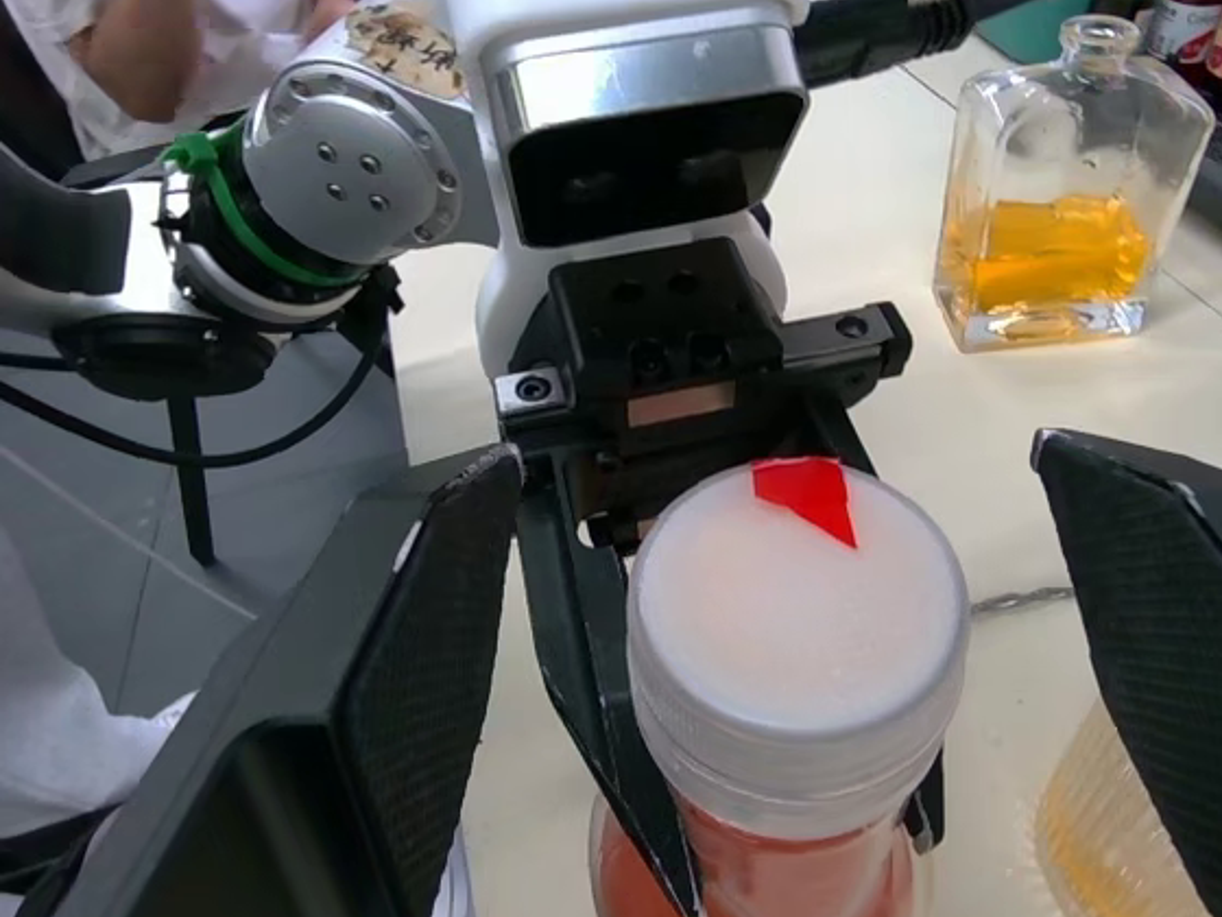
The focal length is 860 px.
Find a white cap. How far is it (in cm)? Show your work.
Position in the image: (797, 658)
Edge pixels: (630, 650), (964, 658)
Size in the image = √((964 - 630)² + (658 - 650)²) = 334 px
Actual size ≈ 3.5 cm
Distance from the camera = focal length · actual size / size in the image = 860 · 3.5 / 334 = 9.0 cm
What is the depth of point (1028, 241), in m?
0.375
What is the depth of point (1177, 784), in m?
0.076
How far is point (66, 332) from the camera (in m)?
0.267
